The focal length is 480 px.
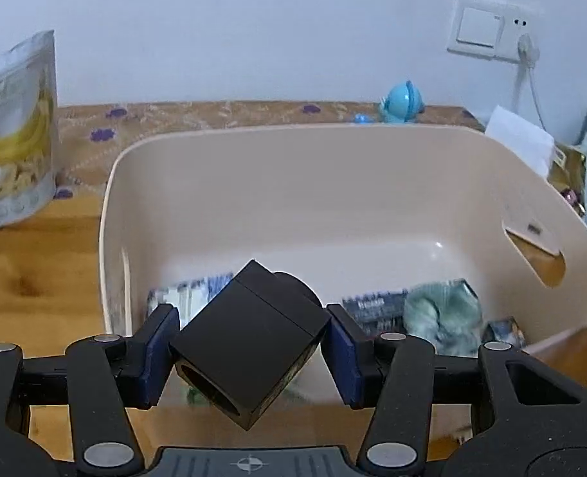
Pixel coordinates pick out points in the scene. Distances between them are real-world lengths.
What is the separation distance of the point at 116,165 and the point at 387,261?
0.777 ft

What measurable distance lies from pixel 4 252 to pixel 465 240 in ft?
1.309

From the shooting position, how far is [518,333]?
33.3cm

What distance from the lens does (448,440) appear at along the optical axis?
275 mm

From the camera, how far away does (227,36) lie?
547mm

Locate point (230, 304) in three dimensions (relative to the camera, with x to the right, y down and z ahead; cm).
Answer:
(-1.8, 1.9, 13.7)

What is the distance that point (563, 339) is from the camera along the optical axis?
210 mm

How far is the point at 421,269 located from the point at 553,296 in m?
0.124

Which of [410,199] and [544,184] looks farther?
[410,199]

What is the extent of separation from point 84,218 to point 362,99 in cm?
41.8

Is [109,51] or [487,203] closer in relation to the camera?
[487,203]

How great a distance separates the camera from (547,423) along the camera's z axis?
67 mm

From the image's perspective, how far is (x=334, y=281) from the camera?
0.381 metres

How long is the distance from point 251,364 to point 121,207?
0.596 feet

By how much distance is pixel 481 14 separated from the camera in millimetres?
591

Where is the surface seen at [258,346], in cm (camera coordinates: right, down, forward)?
(-1.0, 3.0, 13.2)

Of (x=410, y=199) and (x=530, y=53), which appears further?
(x=530, y=53)

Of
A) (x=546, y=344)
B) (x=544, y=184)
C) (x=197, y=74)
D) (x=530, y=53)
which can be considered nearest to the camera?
(x=546, y=344)

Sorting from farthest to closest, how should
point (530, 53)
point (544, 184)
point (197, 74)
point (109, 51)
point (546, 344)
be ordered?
point (530, 53) → point (197, 74) → point (109, 51) → point (544, 184) → point (546, 344)

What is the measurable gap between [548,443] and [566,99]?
0.852 m

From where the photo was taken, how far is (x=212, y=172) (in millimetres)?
327

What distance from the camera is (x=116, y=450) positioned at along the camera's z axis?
6.3 cm

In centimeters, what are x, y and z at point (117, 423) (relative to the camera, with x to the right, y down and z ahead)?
(-2.8, 3.0, 7.0)
